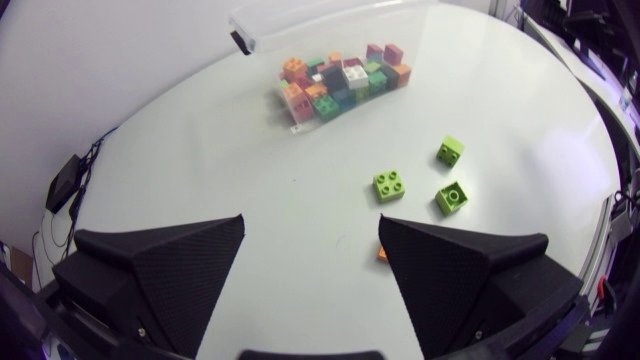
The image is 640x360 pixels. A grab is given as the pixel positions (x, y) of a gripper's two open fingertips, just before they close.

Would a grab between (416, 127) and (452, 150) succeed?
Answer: No

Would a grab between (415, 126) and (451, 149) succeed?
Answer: No

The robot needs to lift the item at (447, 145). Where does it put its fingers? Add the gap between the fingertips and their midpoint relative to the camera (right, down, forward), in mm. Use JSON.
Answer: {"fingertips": [[431, 140], [468, 163]], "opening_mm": 66, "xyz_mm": [200, -16, 282]}

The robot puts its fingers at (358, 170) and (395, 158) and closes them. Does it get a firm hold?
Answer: No

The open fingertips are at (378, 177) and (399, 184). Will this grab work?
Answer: No

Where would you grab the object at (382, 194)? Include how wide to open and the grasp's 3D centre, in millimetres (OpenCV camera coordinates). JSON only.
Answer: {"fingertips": [[367, 194], [406, 182]], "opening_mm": 55, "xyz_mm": [98, 33, 275]}

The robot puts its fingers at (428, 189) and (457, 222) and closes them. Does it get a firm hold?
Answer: Yes

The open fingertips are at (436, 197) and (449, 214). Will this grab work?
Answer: No

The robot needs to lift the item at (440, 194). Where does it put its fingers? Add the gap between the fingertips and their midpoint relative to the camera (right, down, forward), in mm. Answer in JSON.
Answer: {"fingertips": [[429, 208], [467, 193]], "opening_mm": 64, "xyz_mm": [178, 48, 249]}

